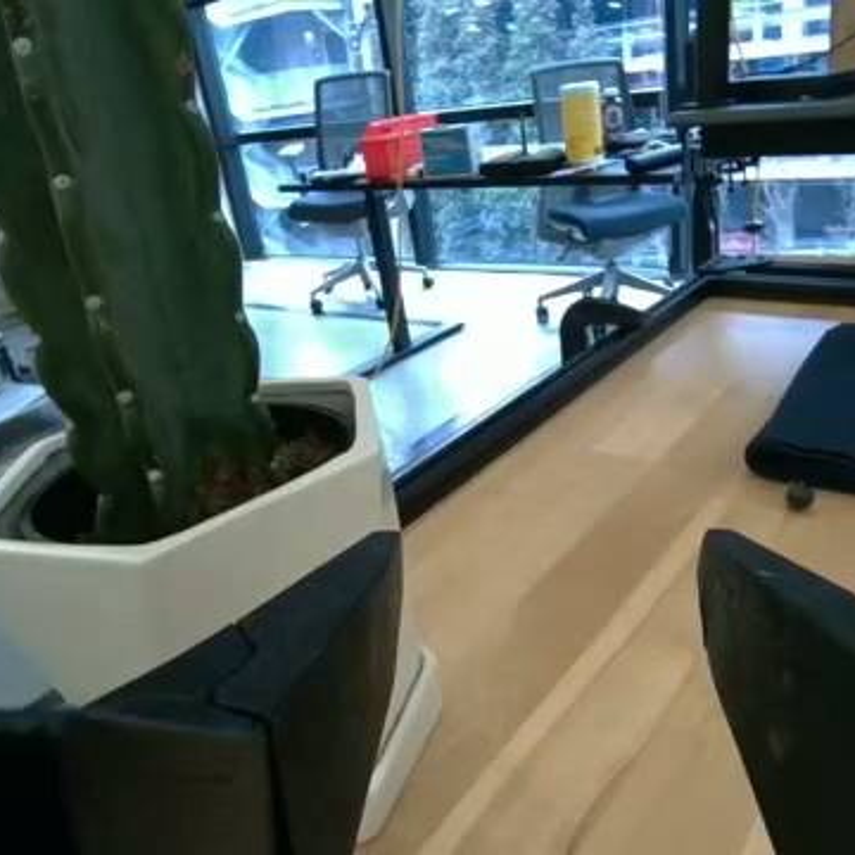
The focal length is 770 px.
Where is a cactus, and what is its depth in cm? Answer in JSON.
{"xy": [65, 72], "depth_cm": 19.3}
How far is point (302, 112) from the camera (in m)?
3.78
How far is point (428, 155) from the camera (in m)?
2.28
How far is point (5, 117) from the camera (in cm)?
20.0
